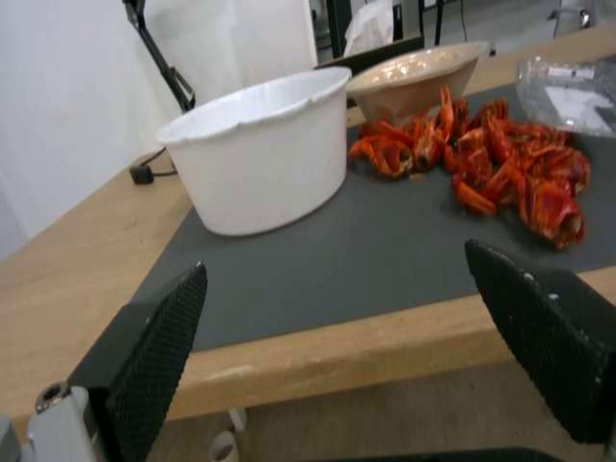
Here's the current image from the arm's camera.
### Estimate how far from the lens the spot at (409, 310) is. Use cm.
19.2

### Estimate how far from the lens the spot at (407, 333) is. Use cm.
17.9

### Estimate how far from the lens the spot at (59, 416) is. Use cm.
6.4

